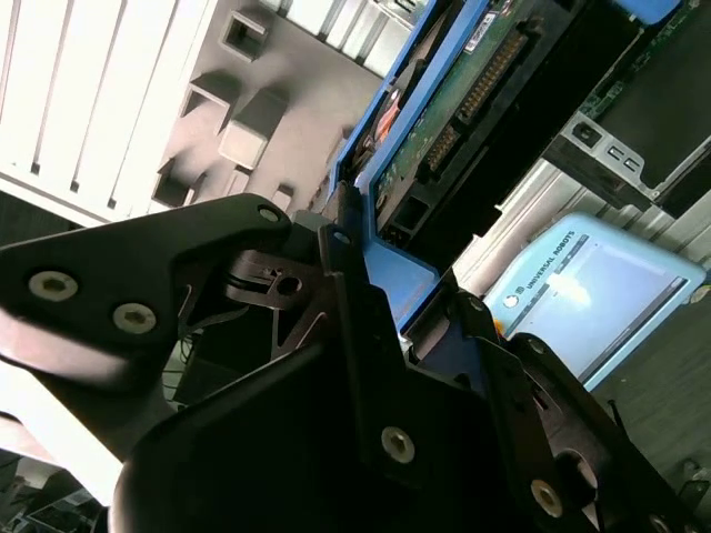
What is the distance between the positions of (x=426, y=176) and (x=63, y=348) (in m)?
0.099

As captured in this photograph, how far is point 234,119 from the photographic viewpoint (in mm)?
293

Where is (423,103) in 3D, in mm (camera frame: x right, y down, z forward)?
(23, -52, 144)

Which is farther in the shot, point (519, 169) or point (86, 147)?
point (86, 147)

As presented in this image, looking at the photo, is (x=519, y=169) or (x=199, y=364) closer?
(x=519, y=169)

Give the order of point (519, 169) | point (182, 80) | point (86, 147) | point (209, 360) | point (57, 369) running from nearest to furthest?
point (57, 369) < point (519, 169) < point (182, 80) < point (86, 147) < point (209, 360)

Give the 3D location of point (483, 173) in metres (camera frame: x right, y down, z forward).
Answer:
(0.037, -0.025, 0.124)

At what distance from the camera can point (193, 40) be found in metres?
0.395

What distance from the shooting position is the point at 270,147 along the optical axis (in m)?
0.439

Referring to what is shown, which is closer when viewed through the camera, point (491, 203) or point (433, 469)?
point (433, 469)

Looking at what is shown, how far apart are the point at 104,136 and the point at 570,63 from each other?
1.499ft

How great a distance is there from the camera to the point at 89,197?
47.4 cm

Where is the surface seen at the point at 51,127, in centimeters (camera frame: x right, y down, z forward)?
(-30.2, -13.6, 43.4)

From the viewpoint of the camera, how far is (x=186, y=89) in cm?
37.7

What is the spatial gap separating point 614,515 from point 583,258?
1.479ft

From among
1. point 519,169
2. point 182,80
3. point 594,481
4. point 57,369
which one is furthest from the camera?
point 182,80

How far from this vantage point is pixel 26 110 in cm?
42.5

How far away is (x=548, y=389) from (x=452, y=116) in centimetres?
7.7

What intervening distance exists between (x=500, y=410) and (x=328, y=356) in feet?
0.114

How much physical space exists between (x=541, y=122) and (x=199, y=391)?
4.384 ft

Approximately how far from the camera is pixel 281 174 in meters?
0.454

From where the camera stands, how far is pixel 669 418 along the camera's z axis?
198.6 cm

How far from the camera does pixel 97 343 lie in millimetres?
62
